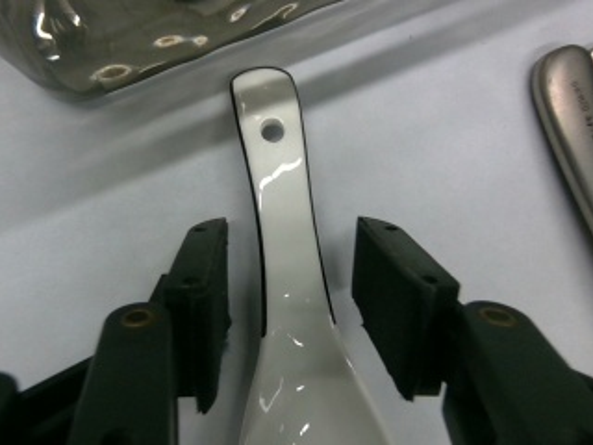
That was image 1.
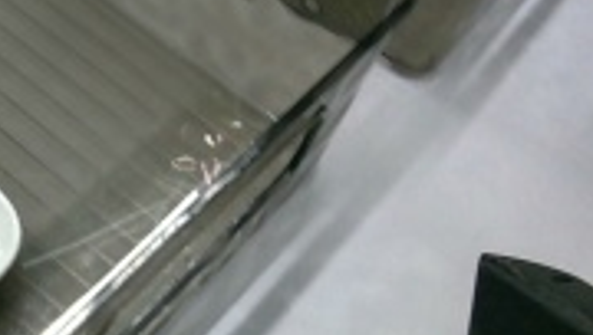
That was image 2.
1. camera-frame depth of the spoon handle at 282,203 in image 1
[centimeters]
10.3
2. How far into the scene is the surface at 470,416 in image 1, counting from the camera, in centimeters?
6.5
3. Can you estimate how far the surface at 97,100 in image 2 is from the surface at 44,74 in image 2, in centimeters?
2.1
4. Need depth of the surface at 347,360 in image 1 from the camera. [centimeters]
10.7
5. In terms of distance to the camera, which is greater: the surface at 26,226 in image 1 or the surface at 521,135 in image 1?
surface at 521,135 in image 1
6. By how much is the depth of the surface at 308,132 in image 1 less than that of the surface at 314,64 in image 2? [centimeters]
11.2
